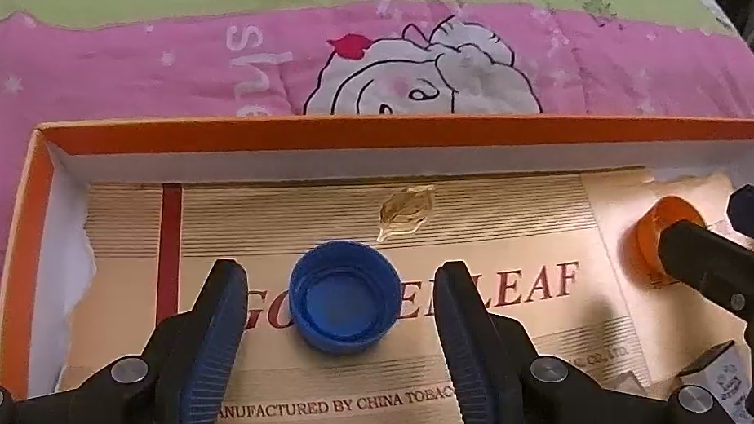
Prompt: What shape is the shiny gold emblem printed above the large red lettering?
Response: A leaf

Prompt: what's the real distance the blue cap near (343, 308) to the tray near (403, 133)
Response: 0.054 meters

Prompt: Need depth of the tray near (403, 133) from the camera.
Response: 0.150 meters

Prompt: Does a 0.06 meters opening suffice to grasp the blue cap near (343, 308) across its width? True or false?
Response: True

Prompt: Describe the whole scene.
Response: A shallow box with an orange rim and white inner sides sits on a pink cloth with a cartoon drawing, and its base is covered with printed tan cardboard. A round blue cap lies between two dark gripper fingers, with an orange cap off to the right. A small box-like item with dark and pale sides is partly visible in the lower right corner.

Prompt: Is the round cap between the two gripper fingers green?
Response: No, it's blue.

